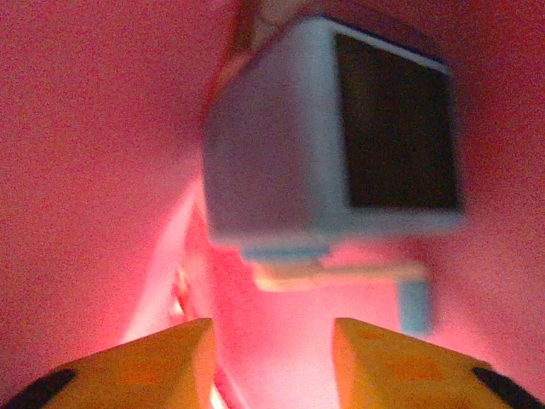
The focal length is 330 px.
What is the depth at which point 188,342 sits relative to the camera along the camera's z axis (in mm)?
75

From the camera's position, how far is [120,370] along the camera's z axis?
2.58 inches

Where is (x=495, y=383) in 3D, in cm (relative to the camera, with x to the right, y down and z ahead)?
(4.0, 3.2, 5.9)

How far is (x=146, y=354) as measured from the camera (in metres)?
0.070

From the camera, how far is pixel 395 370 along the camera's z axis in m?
0.064

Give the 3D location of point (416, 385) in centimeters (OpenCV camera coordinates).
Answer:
(2.6, 3.3, 6.0)

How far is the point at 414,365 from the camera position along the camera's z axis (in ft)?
0.227

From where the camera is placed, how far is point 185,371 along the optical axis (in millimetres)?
65

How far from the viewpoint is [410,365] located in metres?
0.069

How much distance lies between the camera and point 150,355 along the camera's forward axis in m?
0.070

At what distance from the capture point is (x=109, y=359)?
2.68 inches
